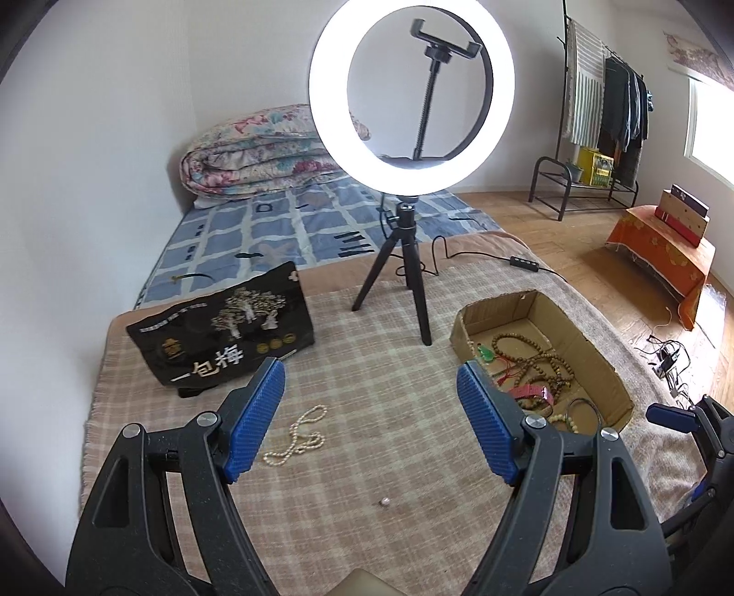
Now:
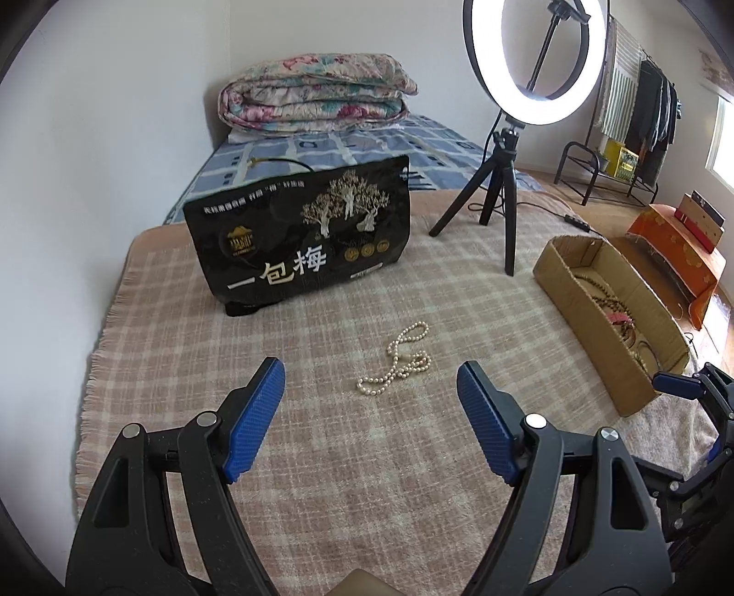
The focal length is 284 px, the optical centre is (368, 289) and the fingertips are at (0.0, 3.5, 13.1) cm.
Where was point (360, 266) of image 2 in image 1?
[275, 354]
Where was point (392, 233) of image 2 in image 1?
[295, 326]
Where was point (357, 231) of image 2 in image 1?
[263, 330]
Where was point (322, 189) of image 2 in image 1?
[222, 305]
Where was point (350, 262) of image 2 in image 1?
[264, 354]
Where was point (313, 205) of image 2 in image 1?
[219, 317]
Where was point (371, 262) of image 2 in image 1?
[284, 351]
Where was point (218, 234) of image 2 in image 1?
[156, 344]
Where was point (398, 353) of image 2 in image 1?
[297, 433]
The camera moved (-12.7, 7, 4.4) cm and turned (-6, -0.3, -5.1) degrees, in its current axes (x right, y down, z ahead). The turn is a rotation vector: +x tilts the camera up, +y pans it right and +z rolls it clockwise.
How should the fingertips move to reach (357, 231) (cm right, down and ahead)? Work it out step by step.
Match in image 1: (263, 330)
Lens distortion: too large to triangulate
Depth by eye ≈ 31.2 cm
Right of the camera = (x - centre x) × depth / focal length = (357 - 368) × 31.2 / 284 = -1.2 cm
Down from the camera = (y - centre y) × depth / focal length = (231 - 289) × 31.2 / 284 = -6.4 cm
From the fingertips = (right, down, depth) - fingertips = (-1.2, -6.4, 31.2) - (0.0, 3.5, 13.1) = (-1.2, -9.9, 18.1) cm
Would closing now pinch that exact spot? no
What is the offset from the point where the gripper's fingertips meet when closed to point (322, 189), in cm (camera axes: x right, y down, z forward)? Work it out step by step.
Match in image 1: (222, 305)
Lens distortion: too large to triangulate
Depth by eye ≈ 26.1 cm
Right of the camera ≈ -4.4 cm
Down from the camera ≈ -9.7 cm
From the fingertips = (right, down, depth) - fingertips = (-4.4, -9.7, 26.1) - (0.0, 3.5, 13.1) = (-4.4, -13.2, 13.0) cm
Would closing now pinch that exact spot? no
